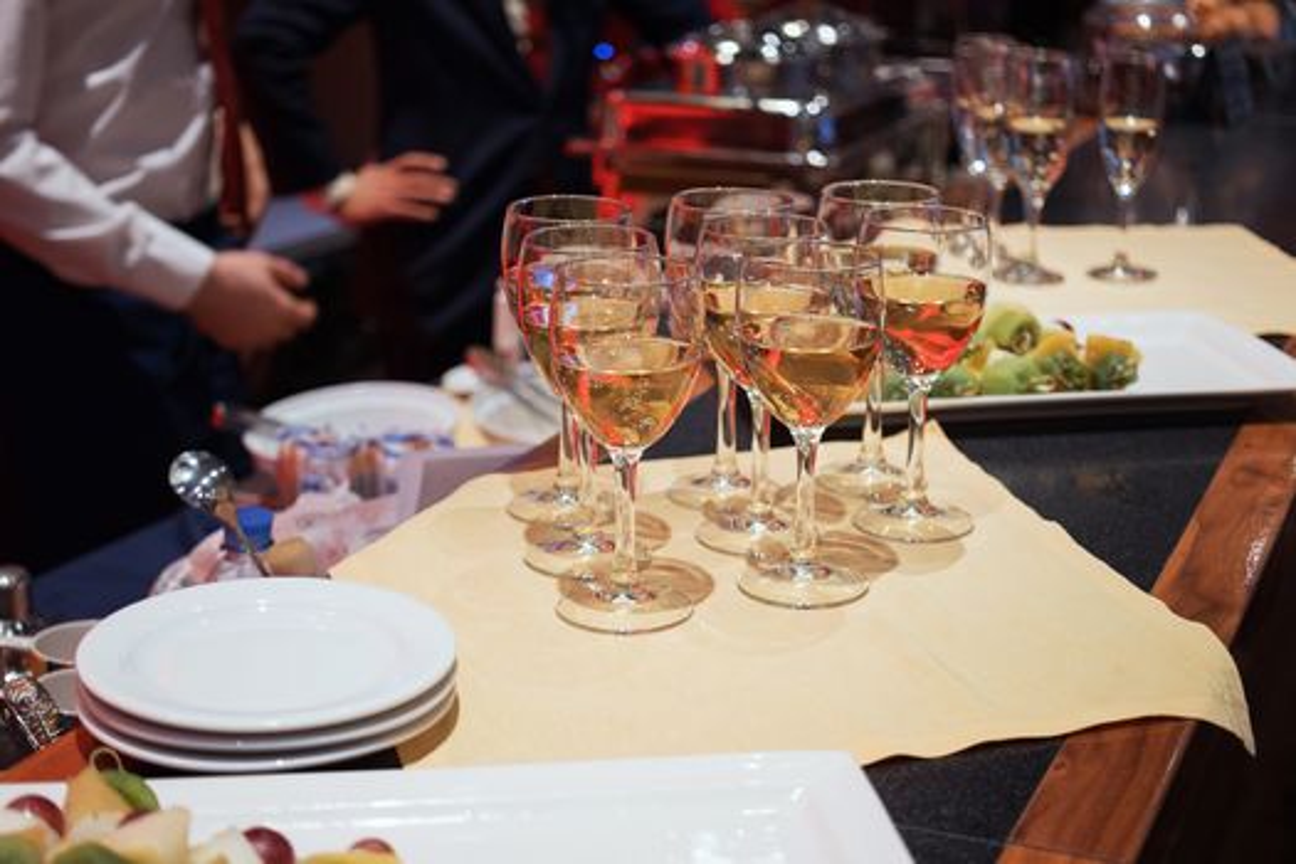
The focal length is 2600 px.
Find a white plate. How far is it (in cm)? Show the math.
Location: (253, 759)
Edges: (95, 739), (445, 714)
Size in the image = √((445 - 95)² + (739 - 714)²) = 351 px
True size ≈ 16.1 cm
Depth = focal length · true size / size in the image = 2600 · 16.1 / 351 = 119.3 cm
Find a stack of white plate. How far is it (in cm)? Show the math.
Location: (265, 672)
Edges: (82, 687), (452, 662)
Size in the image = √((452 - 82)² + (687 - 662)²) = 371 px
True size ≈ 17.8 cm
Depth = focal length · true size / size in the image = 2600 · 17.8 / 371 = 124.7 cm
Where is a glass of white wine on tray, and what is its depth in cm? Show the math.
Location: (628, 418)
Edges: (623, 255), (633, 630)
Size in the image = √((633 - 623)² + (630 - 255)²) = 375 px
True size ≈ 19.4 cm
Depth = focal length · true size / size in the image = 2600 · 19.4 / 375 = 134.5 cm
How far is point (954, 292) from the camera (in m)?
1.46
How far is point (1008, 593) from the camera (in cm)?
142.3
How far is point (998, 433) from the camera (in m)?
1.71
